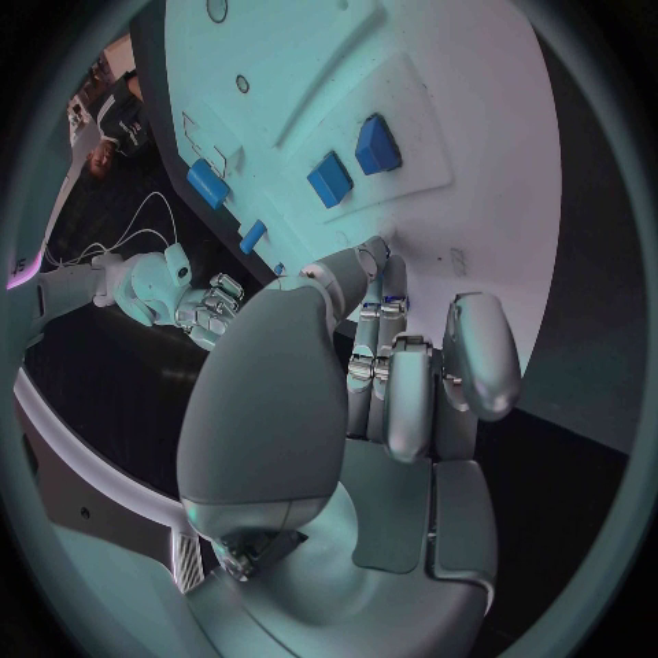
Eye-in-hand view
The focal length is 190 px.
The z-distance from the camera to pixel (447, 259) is 111 millimetres.
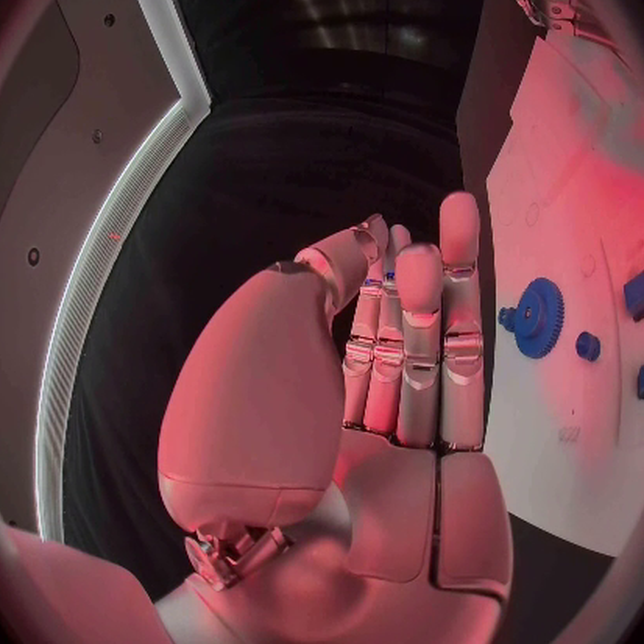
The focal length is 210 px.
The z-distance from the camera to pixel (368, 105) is 870 millimetres.
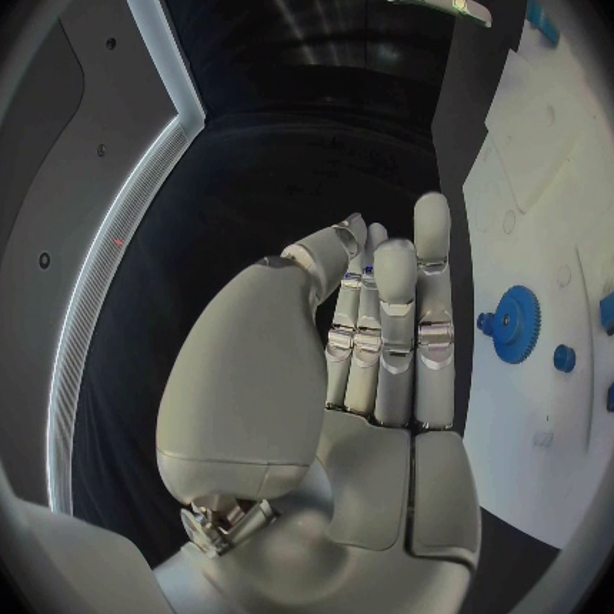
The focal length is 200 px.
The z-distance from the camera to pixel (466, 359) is 217 millimetres.
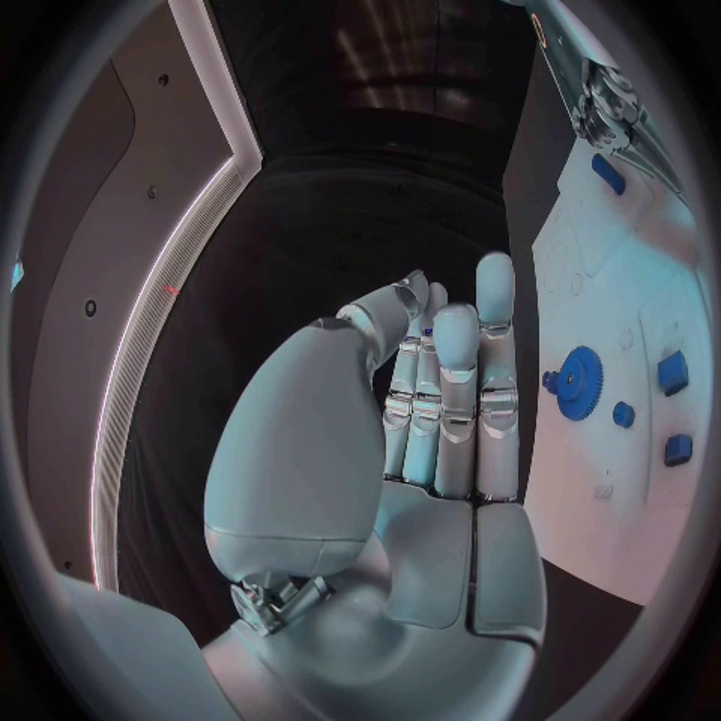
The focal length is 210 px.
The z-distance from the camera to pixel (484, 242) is 728 millimetres.
